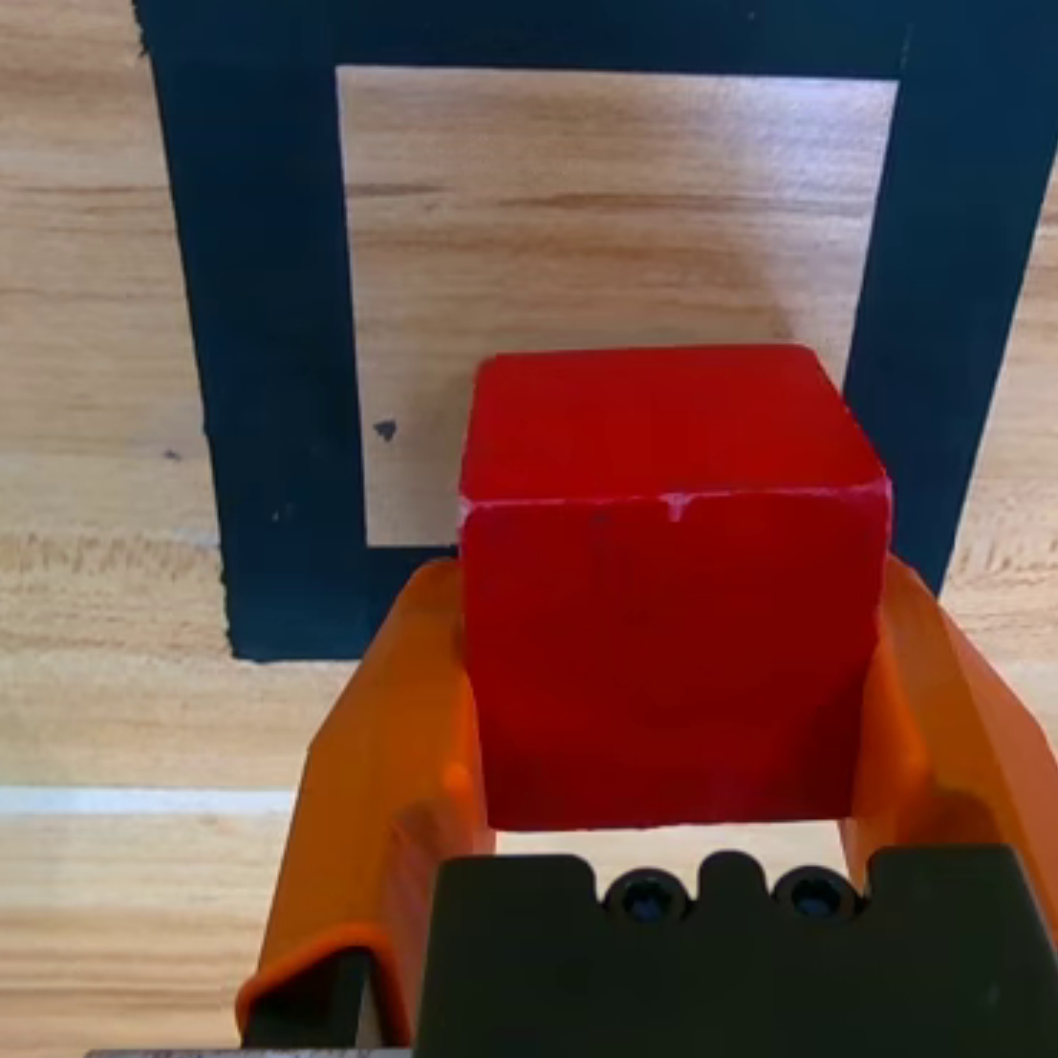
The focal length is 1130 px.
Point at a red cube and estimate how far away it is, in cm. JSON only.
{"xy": [675, 508], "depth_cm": 10.5}
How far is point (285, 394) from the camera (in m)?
0.14
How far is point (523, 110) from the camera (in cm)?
12.6
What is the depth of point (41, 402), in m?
0.14
